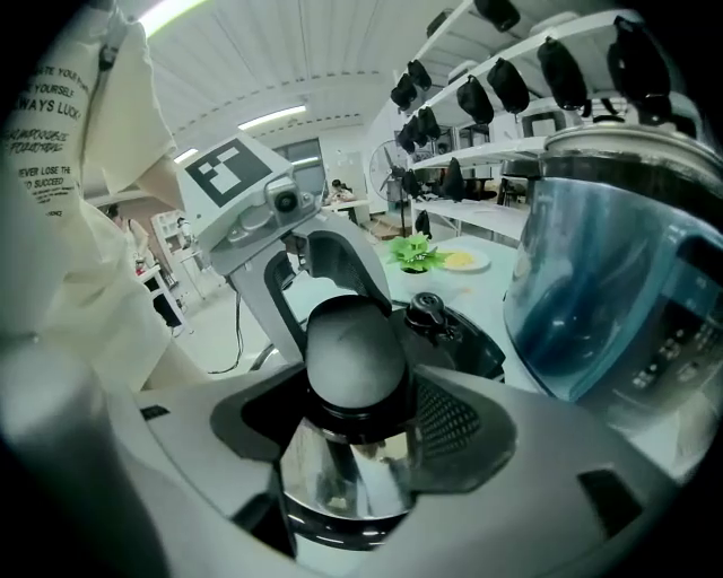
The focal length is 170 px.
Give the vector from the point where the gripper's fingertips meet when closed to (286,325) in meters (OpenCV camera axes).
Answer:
(-0.050, -0.021, 0.019)

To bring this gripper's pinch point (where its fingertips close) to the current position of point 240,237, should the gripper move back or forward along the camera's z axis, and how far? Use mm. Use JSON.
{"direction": "forward", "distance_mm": 20}

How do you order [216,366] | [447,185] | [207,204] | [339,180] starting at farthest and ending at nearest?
[339,180] > [216,366] > [447,185] > [207,204]

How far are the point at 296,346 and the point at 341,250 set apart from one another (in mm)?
92

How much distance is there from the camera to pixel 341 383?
0.327ft

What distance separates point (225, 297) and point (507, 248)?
2.775m

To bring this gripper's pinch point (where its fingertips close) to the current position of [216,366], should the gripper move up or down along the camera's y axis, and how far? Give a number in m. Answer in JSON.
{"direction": "down", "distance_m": 0.577}

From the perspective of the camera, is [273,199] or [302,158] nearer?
[273,199]

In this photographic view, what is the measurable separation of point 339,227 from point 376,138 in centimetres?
488.9

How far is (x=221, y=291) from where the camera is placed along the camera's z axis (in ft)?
7.117

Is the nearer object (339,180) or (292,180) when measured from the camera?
(292,180)

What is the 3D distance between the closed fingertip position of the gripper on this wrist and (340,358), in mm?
7

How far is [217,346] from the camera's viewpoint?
1.205 metres

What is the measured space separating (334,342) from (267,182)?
144mm

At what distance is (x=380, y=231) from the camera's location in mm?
3105

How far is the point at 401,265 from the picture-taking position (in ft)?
0.864

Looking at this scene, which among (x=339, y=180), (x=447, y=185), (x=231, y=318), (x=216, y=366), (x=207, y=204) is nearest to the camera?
(x=207, y=204)

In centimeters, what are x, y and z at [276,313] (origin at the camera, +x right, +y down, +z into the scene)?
(-6.6, 2.3, 12.6)

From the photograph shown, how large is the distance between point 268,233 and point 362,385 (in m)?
0.142

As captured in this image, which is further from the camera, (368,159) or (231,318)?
(368,159)

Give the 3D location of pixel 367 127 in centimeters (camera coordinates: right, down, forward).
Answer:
(21.2, -390.4, 333.6)

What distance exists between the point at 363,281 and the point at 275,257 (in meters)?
0.078

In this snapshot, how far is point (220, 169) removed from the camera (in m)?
0.113

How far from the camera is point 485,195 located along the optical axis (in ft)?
5.959

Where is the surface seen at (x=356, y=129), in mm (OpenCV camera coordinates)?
(-66, -3820, 3340)

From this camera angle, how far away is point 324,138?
11.070 feet

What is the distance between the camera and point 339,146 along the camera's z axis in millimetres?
3463
